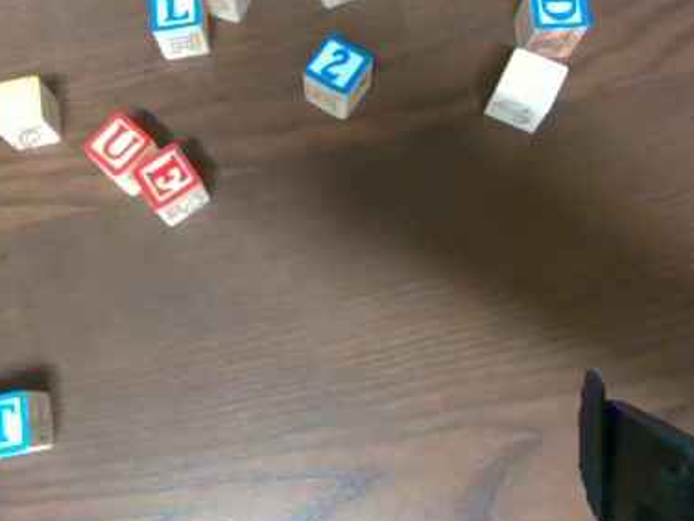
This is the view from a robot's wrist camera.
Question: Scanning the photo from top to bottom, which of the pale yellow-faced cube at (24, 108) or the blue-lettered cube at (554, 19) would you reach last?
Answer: the pale yellow-faced cube

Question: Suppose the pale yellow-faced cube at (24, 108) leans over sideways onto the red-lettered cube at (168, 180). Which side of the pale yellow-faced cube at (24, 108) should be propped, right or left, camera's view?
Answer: right

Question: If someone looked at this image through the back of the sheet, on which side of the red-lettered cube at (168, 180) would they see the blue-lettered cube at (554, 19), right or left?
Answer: left

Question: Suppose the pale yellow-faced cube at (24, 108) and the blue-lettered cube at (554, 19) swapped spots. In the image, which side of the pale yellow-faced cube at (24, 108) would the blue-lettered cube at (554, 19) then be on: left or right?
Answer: left

